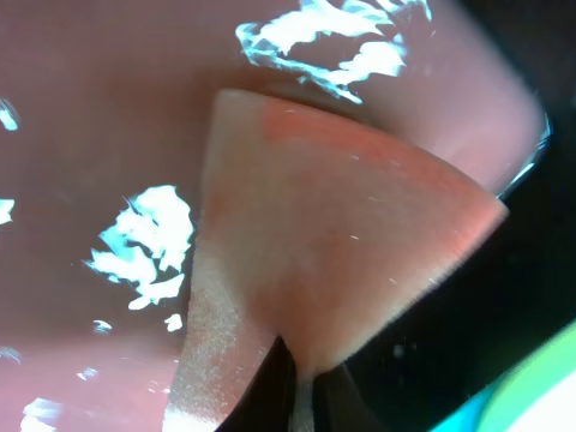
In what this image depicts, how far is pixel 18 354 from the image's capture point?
0.118 meters

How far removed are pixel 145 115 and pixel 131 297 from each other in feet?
0.177

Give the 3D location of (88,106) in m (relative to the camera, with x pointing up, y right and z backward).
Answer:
(0.023, -0.043, -0.085)

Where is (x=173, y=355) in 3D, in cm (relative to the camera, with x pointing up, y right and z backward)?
(-4.5, -3.7, -12.6)

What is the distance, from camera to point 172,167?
0.095m

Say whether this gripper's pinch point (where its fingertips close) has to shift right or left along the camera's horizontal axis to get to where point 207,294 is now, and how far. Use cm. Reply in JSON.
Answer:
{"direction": "left", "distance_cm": 2.6}

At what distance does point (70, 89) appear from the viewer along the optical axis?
82mm

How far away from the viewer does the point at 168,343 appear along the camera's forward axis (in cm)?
12.4

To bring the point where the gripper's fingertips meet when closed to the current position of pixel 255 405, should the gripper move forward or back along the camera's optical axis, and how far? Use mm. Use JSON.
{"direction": "back", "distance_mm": 34}

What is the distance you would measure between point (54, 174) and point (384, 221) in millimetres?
81

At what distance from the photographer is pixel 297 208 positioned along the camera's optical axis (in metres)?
0.100

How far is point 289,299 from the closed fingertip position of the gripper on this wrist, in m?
0.015

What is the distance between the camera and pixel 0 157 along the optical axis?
8.7 cm

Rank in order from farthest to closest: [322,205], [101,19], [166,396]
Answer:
[166,396] > [322,205] > [101,19]

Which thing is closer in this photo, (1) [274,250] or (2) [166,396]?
(1) [274,250]

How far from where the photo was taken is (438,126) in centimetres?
10.2

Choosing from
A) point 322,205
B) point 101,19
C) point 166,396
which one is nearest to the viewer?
point 101,19

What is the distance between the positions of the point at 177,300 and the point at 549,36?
12.2cm

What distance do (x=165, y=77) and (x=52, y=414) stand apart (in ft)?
0.401

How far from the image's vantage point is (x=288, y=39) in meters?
0.084

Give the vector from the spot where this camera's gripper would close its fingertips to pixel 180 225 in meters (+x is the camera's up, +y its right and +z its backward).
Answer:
(0.032, -0.031, -0.008)

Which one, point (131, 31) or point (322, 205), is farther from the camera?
point (322, 205)

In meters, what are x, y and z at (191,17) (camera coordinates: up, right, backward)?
(0.040, -0.019, -0.079)

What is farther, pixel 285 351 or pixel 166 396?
pixel 166 396

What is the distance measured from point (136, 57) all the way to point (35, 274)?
6.4 centimetres

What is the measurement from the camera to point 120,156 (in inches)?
3.60

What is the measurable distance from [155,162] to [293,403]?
0.201ft
